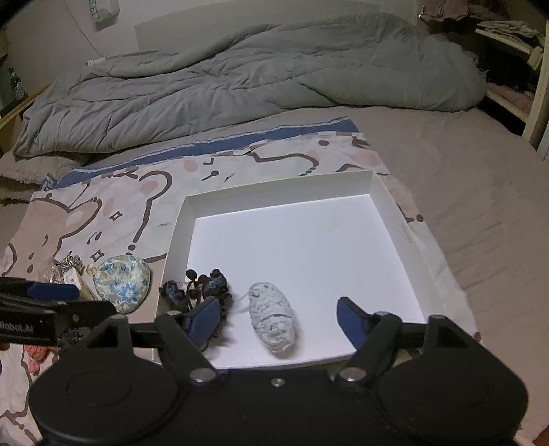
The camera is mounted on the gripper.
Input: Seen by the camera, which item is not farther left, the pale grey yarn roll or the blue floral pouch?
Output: The pale grey yarn roll
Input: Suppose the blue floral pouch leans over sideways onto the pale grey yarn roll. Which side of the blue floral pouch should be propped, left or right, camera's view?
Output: Right
